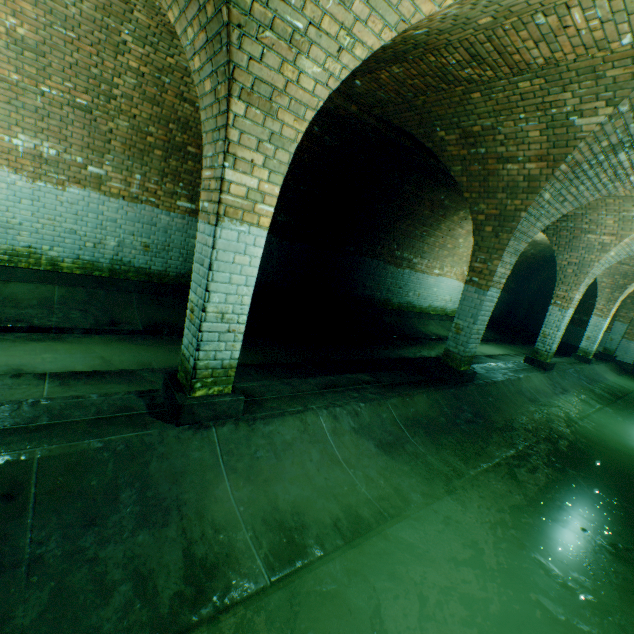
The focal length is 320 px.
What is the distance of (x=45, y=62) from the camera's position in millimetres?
4839

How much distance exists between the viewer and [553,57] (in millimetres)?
3441

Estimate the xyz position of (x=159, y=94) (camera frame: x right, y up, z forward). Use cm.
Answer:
(-276, 390, 561)

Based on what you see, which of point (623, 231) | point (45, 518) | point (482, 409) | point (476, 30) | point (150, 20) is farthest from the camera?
point (623, 231)

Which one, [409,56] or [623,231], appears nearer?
[409,56]

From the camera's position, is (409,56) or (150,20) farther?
(150,20)

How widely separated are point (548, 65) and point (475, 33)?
0.96m

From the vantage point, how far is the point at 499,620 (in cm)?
238

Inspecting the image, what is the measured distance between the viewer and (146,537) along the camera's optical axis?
216 centimetres

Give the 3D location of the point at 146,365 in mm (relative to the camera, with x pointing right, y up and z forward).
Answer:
(-2587, -736, 4858)

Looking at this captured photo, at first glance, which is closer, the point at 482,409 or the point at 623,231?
the point at 482,409

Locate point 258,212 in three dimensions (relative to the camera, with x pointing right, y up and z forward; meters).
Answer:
(-0.51, 0.91, 2.78)

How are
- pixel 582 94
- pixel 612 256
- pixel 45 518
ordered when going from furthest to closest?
1. pixel 612 256
2. pixel 582 94
3. pixel 45 518

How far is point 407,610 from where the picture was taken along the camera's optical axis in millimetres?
2289

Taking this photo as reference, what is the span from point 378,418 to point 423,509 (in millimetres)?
1161

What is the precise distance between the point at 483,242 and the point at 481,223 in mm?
339

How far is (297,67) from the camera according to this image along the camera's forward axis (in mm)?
2393

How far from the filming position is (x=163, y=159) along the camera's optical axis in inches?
252

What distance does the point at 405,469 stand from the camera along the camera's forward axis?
143 inches

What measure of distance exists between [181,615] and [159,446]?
45.9 inches

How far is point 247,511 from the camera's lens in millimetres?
2566

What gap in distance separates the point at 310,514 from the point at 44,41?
714 centimetres

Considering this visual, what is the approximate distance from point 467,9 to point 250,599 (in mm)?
4986
